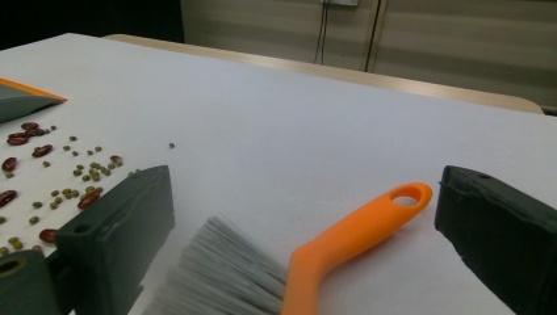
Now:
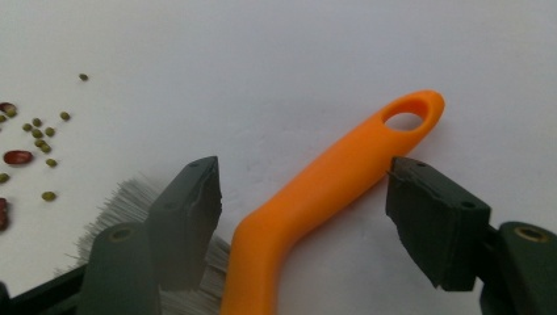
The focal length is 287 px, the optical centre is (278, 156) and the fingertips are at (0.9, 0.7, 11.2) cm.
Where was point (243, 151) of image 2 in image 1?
[289, 210]
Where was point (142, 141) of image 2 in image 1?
[217, 193]
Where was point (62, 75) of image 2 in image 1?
[157, 142]
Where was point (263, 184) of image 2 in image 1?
[304, 233]
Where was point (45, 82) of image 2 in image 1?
[143, 145]
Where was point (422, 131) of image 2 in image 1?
[415, 208]
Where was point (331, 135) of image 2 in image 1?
[351, 207]
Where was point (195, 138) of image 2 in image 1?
[254, 197]
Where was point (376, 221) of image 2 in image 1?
[385, 267]
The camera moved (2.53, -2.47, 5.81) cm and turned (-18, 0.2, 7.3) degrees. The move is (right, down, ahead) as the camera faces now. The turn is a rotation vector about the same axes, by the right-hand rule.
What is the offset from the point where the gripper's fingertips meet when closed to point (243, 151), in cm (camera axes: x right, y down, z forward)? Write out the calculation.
Match in image 1: (289, 210)
Lens distortion: small
With the camera's turn undone = (289, 210) rotated by (18, -0.2, -7.3) degrees = (289, 117)
Disparity in x = 289 − 243 = 46 px
Pixels from centre = 289 − 278 = 11 px
Depth = (focal length × move right − pixels from centre × move ahead) / disparity = (287 × 2.53 − 11 × 5.81) / 46 = (726.11 − 63.91) / 46 = 662.2 / 46 = 14.4 cm
Right of the camera = (x − centre x) × depth / focal length = (243 − 278) × 14.4 / 287 = -1.8 cm
Down from the camera = (y − centre y) × depth / focal length = (151 − 156) × 14.4 / 287 = -0.3 cm
Offset = (right, down, depth) − fingertips = (-1.8, -0.3, 14.4) − (0.9, 0.7, 11.2) = (-2.7, -1.0, 3.2) cm
Is that point where the fingertips would close? no
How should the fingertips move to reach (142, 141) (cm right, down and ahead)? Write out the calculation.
Match in image 1: (217, 193)
Lens distortion: small
With the camera's turn undone = (217, 193) rotated by (18, -0.2, -7.3) degrees = (215, 110)
Disparity in x = 215 − 142 = 73 px
Pixels from centre = 215 − 278 = -63 px
Depth = (focal length × move right − pixels from centre × move ahead) / disparity = (287 × 2.53 − (-63) × 5.81) / 73 = (726.11 − (-366.03)) / 73 = 1092.14 / 73 = 15.0 cm
Right of the camera = (x − centre x) × depth / focal length = (142 − 278) × 15.0 / 287 = -7.1 cm
Down from the camera = (y − centre y) × depth / focal length = (141 − 156) × 15.0 / 287 = -0.8 cm
Offset = (right, down, depth) − fingertips = (-7.1, -0.8, 15.0) − (0.9, 0.7, 11.2) = (-8.0, -1.5, 3.8) cm
Is that point where the fingertips would close? no
